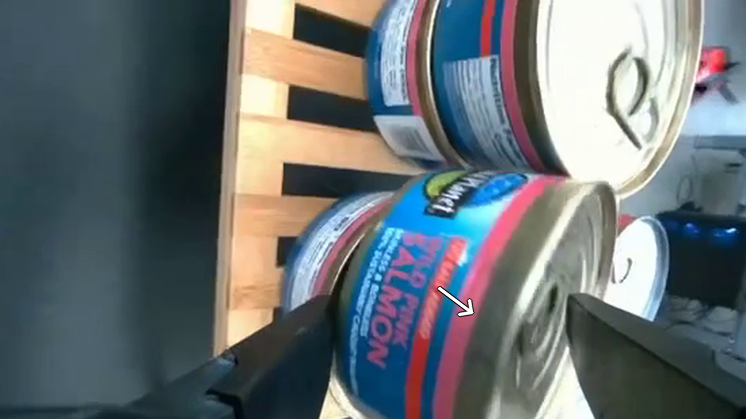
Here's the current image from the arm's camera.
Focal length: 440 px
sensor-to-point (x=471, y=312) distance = 86 millimeters.
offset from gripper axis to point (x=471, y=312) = Right: 3 millimeters, then up: 13 millimeters.
